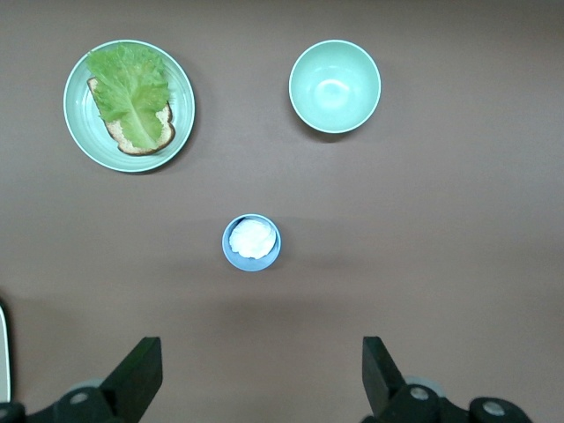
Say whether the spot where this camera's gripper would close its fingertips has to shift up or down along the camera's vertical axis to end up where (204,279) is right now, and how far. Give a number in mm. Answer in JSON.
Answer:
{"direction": "down", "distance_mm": 45}

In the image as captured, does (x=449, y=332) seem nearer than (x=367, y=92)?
No

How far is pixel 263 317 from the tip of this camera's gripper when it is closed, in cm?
42.7

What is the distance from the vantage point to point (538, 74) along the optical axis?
55.2 centimetres

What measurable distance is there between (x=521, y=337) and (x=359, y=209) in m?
0.365

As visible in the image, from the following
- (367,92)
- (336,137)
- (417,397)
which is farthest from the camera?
(336,137)

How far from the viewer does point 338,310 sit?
57.7cm

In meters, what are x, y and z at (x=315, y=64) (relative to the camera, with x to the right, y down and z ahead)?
(0.048, -0.230, 0.520)

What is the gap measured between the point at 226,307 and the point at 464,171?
458mm

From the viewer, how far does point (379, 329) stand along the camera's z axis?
1.907 ft

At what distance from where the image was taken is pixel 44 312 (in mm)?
567

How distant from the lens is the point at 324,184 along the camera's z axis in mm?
560

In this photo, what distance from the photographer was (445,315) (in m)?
0.582

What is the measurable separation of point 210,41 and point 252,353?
51.7 centimetres

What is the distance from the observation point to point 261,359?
0.581m

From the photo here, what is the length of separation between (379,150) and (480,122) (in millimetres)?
174

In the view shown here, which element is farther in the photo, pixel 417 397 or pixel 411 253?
pixel 411 253

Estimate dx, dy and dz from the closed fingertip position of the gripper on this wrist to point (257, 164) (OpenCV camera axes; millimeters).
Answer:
(-34, -145, 391)

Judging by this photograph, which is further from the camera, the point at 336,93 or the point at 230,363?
the point at 230,363

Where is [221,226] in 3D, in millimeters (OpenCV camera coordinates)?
(-104, 17, 562)

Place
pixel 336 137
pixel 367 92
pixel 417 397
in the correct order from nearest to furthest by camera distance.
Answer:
1. pixel 417 397
2. pixel 367 92
3. pixel 336 137

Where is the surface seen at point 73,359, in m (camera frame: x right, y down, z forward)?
(-0.359, 0.246, 0.575)

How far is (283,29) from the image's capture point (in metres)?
0.539

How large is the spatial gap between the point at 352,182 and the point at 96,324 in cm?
49.0

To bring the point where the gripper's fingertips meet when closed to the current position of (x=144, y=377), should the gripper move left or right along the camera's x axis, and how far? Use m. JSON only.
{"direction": "left", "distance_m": 0.044}

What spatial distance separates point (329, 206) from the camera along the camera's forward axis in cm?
56.3

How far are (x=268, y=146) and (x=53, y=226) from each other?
1.234ft
